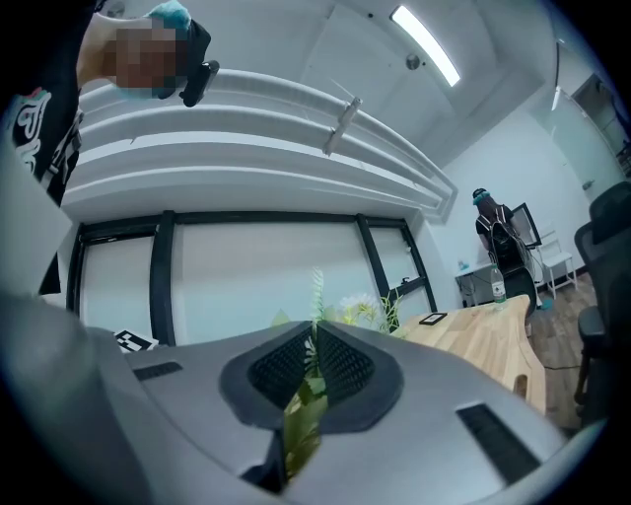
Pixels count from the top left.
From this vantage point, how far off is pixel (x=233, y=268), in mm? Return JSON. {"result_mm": 910}
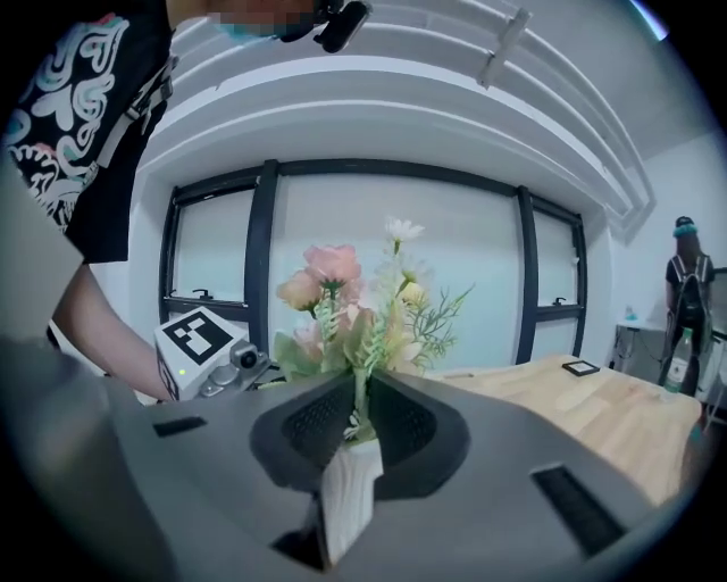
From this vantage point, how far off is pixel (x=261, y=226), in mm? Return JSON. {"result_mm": 789}
